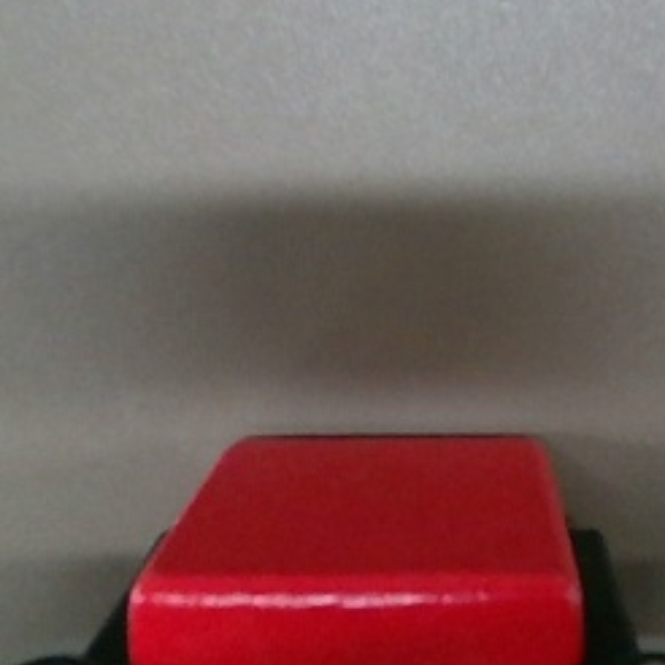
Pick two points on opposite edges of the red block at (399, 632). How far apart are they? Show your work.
Physical size ≈ 4.8 cm
Edges: (131, 632), (582, 632)
Apparent size = 582 − 131 = 451 px
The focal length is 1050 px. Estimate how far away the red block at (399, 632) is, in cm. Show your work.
Depth = focal length × physical size ÷ apparent size = 1050 × 4.8 ÷ 451 = 11.2 cm
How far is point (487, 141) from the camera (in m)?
0.15
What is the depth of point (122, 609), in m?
0.13
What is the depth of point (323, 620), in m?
0.11
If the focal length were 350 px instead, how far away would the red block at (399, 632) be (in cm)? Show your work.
Depth = focal length × physical size ÷ apparent size = 350 × 4.8 ÷ 451 = 3.7 cm
